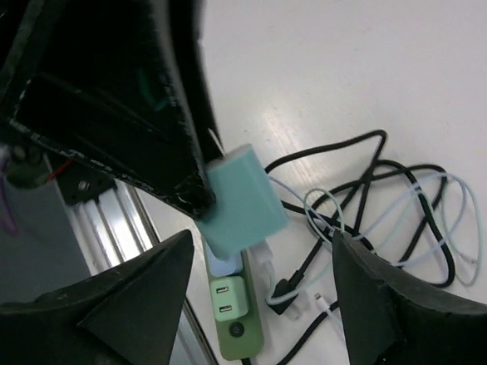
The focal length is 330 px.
Which of the teal charger plug @ column 248, row 214 or the green power strip would a wiper moving upward from the image's bottom border reach sooner? the green power strip
A robot reported the teal charger plug @ column 248, row 214 as the less distant object compared with the green power strip. Was that report accurate? yes
For a time-of-flight sensor at the lens, would the teal charger plug @ column 248, row 214 or the green power strip return its echo later? Answer the teal charger plug @ column 248, row 214 or the green power strip. the green power strip
